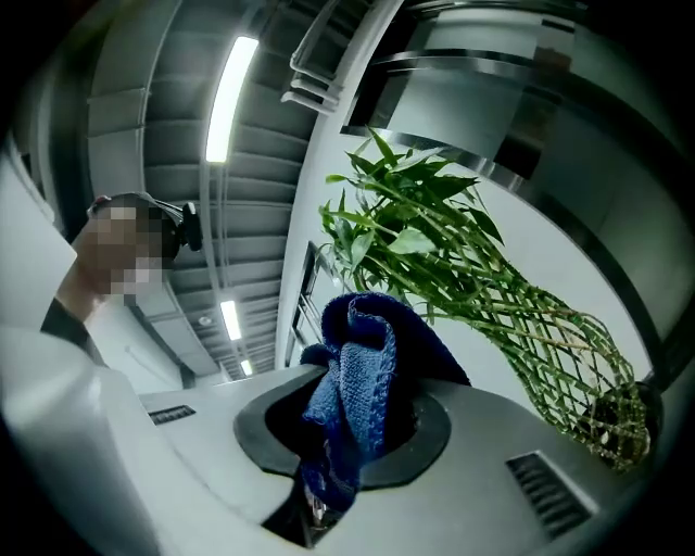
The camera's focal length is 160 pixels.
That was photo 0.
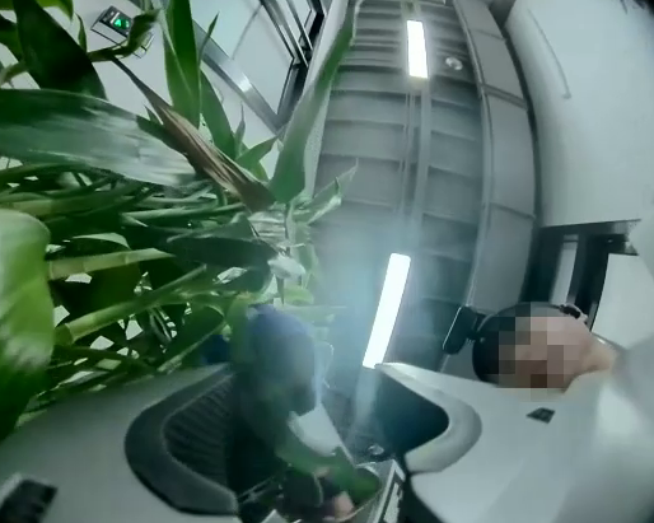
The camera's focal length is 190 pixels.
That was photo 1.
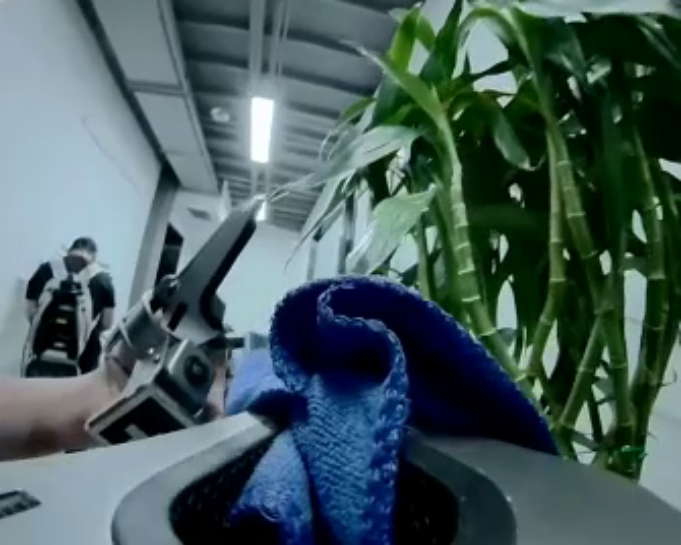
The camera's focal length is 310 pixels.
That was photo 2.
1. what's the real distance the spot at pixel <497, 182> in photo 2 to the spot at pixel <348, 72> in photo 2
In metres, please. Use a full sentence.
As the crow flies, the spot at pixel <497, 182> in photo 2 to the spot at pixel <348, 72> in photo 2 is 2.77 m.
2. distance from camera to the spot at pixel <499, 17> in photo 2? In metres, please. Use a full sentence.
By my estimate, the spot at pixel <499, 17> in photo 2 is 0.27 m from the camera.
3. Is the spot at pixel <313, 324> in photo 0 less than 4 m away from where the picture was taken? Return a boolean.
True
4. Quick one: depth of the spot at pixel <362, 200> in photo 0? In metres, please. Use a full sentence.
The camera's distance to the spot at pixel <362, 200> in photo 0 comes out to 0.54 m.
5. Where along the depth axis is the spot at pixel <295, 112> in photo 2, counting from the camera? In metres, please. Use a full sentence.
The distance between the lens and the spot at pixel <295, 112> in photo 2 is 3.24 m.
